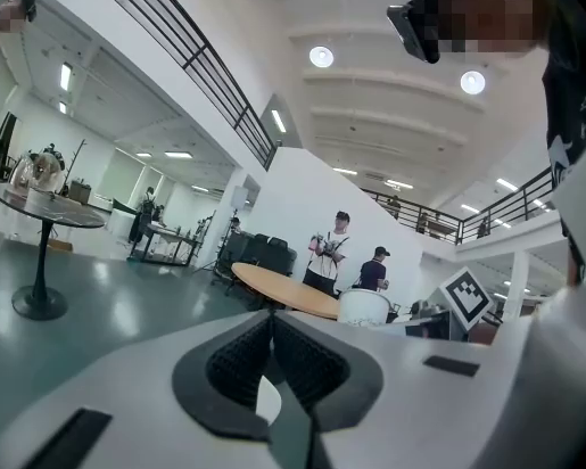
Could you estimate how far the spot at 125,302 is from the camera?
(A) 0.86 m
(B) 1.22 m
(C) 0.43 m
(D) 0.61 m
A
Could you estimate how far the spot at 201,317 is from the camera?
(A) 2.11 m
(B) 1.26 m
B
Could you estimate how far the spot at 146,314 is from the camera?
(A) 0.90 m
(B) 3.40 m
(C) 1.74 m
A
